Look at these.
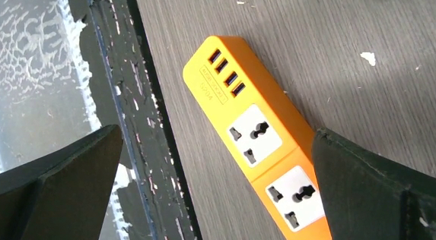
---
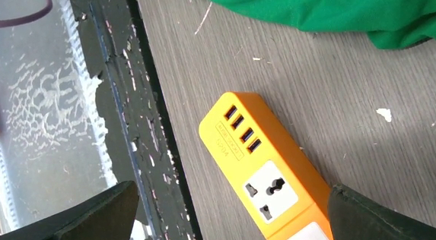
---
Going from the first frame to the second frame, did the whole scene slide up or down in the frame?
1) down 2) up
1) down
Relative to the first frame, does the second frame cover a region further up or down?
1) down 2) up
2) up
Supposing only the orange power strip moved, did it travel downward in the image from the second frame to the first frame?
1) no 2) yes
1) no
